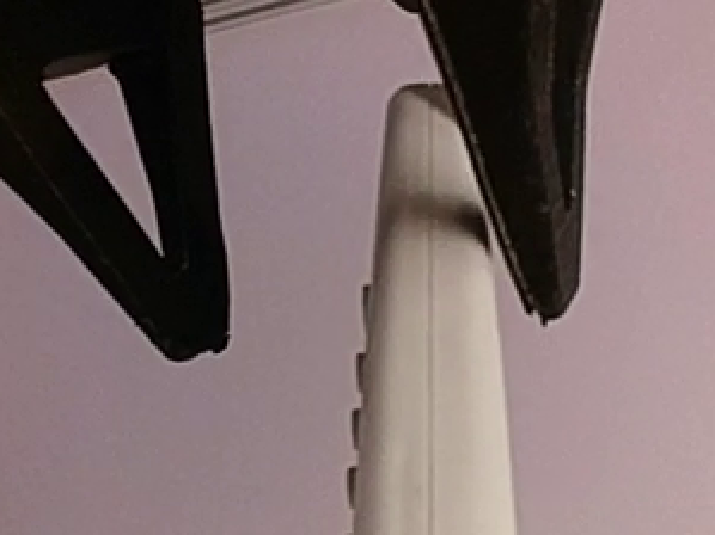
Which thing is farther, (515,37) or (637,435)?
(637,435)

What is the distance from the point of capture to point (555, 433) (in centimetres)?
61.2

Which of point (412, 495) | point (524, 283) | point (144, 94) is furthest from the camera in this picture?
point (144, 94)

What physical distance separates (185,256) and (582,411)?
520 mm

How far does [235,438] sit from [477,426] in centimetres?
57.7

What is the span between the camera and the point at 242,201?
28.35 inches

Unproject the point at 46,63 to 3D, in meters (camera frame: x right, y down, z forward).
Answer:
(-0.053, -0.035, 0.130)

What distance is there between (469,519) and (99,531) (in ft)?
2.00

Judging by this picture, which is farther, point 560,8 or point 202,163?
point 202,163

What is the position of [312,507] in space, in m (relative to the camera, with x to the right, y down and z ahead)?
(-0.036, 0.184, 0.608)

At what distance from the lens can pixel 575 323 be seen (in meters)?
0.64

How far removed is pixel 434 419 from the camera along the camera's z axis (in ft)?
0.27

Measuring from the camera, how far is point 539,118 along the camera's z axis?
9.6cm

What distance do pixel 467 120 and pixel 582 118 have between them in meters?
0.03

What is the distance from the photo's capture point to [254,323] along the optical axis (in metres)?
0.67

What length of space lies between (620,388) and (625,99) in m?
0.28

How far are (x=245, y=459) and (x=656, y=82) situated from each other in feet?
1.65

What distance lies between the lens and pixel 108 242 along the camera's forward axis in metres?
0.14

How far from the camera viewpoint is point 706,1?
75.9 cm

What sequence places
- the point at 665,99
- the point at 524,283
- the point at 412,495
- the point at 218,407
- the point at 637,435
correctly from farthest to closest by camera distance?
1. the point at 665,99
2. the point at 218,407
3. the point at 637,435
4. the point at 524,283
5. the point at 412,495

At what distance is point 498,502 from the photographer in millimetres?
74

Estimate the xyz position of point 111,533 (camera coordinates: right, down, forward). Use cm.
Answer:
(-19.9, 20.9, 60.9)
